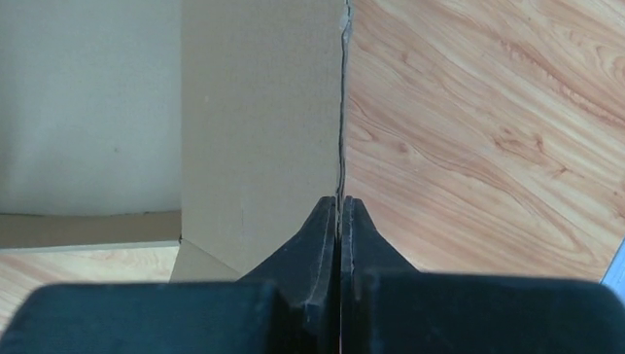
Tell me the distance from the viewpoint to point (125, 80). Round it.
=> about 14 in
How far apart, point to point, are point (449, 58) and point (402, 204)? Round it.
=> about 6 in
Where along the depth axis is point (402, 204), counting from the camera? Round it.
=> about 15 in
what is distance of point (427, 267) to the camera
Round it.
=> about 16 in
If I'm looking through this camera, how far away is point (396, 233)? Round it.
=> about 16 in
